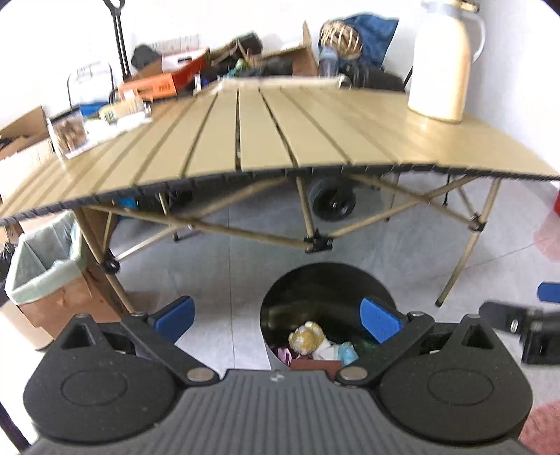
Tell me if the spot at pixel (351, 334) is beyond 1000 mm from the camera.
No.

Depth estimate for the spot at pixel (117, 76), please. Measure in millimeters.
958

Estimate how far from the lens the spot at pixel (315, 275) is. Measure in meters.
0.480

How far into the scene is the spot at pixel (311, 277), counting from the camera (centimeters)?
48.0

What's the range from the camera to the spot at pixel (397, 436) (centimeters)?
3.6

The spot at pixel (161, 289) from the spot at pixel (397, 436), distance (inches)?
32.9

